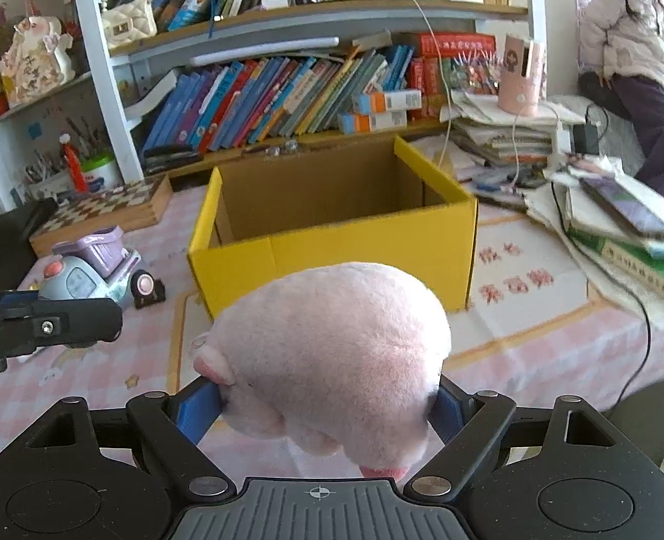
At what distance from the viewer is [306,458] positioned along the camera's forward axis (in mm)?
285

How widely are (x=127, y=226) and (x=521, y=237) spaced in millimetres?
634

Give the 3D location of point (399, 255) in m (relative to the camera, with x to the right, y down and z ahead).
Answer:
(0.057, -0.013, 0.317)

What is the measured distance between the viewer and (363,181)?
49.5cm

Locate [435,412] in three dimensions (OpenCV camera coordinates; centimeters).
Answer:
(3.1, 4.2, 10.4)

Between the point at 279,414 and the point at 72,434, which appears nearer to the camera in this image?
the point at 72,434

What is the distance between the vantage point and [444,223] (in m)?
0.31

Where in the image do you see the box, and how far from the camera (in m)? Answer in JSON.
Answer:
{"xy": [336, 237], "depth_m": 0.296}

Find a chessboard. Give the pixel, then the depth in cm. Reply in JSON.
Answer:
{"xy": [111, 209], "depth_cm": 59.8}

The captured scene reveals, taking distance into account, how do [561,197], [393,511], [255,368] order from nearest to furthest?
[393,511] → [255,368] → [561,197]

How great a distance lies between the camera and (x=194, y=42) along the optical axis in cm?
69.0

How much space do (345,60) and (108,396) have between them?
76.4cm

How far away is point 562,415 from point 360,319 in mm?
62

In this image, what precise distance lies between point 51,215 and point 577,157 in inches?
41.42

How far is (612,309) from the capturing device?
0.33 m

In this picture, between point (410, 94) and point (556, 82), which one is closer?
point (410, 94)

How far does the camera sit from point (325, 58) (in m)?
0.73

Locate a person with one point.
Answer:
(636, 53)

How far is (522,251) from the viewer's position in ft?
1.43

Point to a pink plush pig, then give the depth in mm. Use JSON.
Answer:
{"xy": [330, 349], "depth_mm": 108}

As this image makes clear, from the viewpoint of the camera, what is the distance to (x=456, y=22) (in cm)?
86.7
